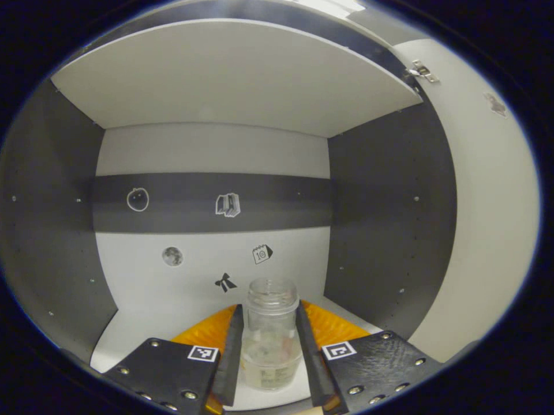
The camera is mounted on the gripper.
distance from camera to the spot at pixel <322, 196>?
From the lens, the spot at pixel <322, 196> is about 0.406 meters away.
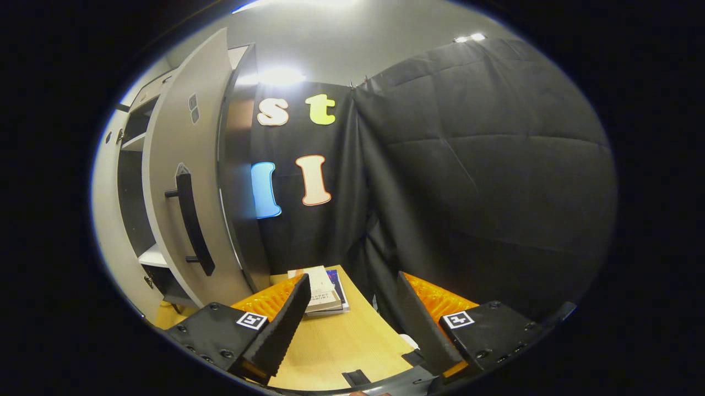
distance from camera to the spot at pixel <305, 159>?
From the lens, the spot at pixel <305, 159> is about 0.946 meters away.
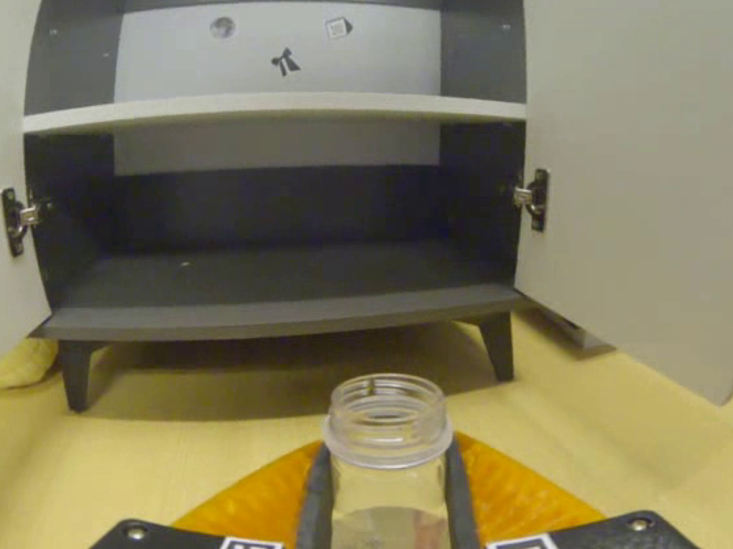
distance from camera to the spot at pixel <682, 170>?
From the lens, the spot at pixel <682, 170> is about 0.205 meters away.
